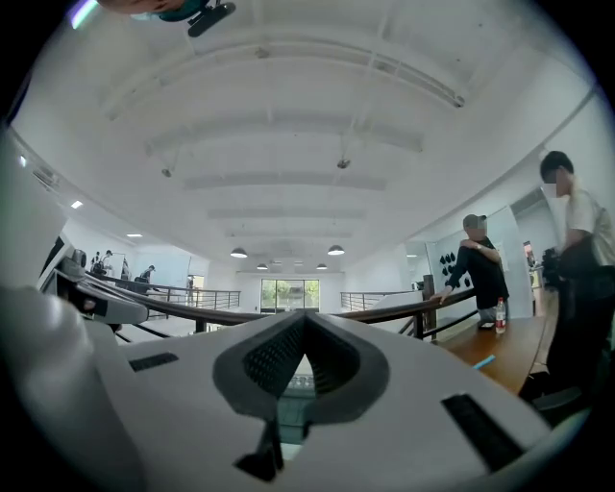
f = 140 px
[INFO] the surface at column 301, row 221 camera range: 5.0 meters
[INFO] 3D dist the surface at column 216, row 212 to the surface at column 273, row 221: 1.9 meters
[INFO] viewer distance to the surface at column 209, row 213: 4.2 meters
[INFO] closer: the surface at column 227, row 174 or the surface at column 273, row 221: the surface at column 227, row 174
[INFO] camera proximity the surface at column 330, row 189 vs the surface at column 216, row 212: the surface at column 330, row 189
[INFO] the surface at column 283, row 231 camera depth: 5.5 meters
